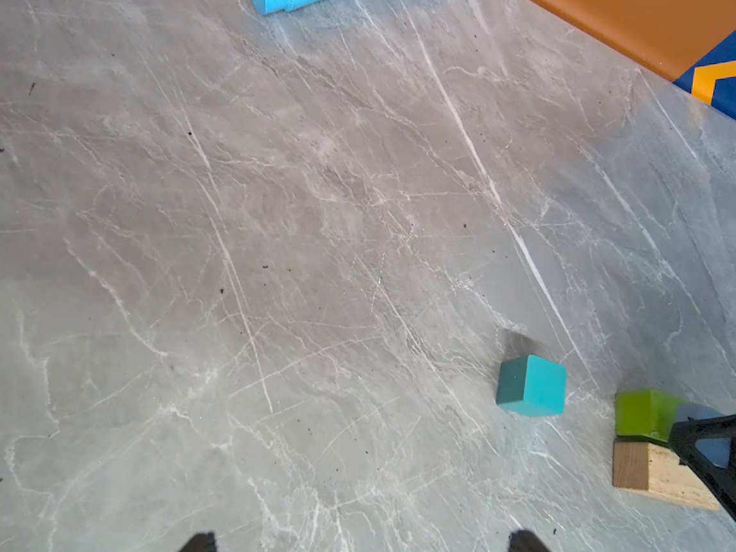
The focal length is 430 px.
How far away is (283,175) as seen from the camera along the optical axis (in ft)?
0.976

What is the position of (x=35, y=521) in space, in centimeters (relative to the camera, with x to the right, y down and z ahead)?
(-16.1, 11.2, 19.9)

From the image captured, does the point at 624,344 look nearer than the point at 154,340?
No

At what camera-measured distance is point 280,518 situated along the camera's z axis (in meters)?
0.230

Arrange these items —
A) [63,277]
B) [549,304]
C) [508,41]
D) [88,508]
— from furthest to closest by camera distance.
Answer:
[508,41], [549,304], [63,277], [88,508]

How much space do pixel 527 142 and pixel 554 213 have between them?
0.062 meters

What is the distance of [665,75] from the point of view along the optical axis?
492 mm

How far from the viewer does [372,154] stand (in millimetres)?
325

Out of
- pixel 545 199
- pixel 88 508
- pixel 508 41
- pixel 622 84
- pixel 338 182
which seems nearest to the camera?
pixel 88 508

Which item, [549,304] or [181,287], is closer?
[181,287]

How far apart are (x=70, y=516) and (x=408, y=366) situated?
19.7 centimetres

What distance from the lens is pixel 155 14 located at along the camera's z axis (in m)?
0.309

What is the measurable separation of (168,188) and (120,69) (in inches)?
3.30

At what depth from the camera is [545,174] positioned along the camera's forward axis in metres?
0.371

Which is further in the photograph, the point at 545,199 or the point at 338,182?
the point at 545,199

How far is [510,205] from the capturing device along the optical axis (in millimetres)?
348

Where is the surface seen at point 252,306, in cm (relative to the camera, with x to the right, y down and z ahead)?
(-7.1, 1.8, 26.3)

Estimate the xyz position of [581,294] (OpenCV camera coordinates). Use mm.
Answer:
(167, 15, 341)

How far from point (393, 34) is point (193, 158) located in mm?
195

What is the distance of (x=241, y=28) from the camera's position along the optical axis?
326mm

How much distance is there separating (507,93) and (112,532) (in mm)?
407

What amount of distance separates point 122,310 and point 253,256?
0.261 ft

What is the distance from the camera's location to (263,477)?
0.234 metres
